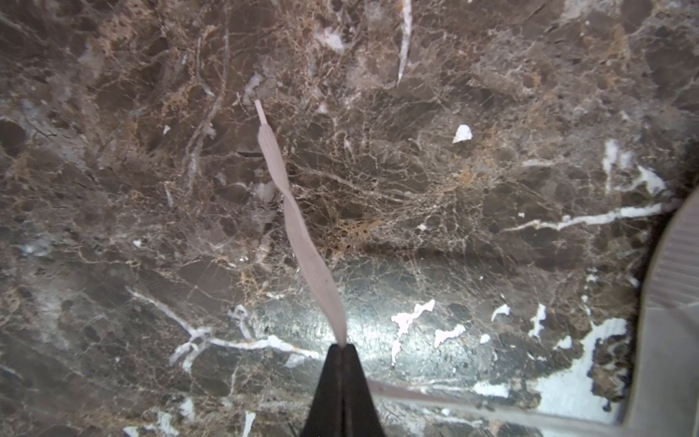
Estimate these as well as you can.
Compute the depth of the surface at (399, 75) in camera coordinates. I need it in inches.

5.0

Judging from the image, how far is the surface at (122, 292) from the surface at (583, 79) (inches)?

11.0

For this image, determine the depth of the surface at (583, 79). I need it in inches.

5.1

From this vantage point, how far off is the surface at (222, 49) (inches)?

4.9

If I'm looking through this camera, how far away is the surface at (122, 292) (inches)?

5.6

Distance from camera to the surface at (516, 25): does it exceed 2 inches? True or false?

true

